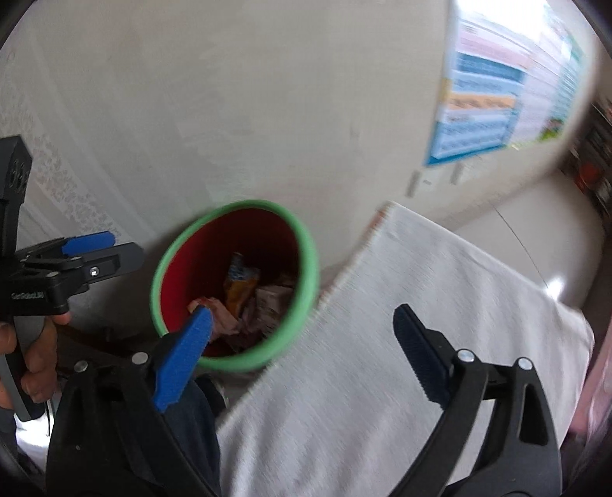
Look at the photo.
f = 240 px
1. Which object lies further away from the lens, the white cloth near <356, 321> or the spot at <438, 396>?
the white cloth near <356, 321>
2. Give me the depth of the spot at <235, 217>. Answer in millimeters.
367 millimeters
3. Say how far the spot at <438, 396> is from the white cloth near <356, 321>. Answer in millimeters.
215 millimeters
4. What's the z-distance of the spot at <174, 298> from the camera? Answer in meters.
0.336 meters
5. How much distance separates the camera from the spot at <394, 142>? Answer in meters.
0.398 meters
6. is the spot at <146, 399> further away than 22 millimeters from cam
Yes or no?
yes
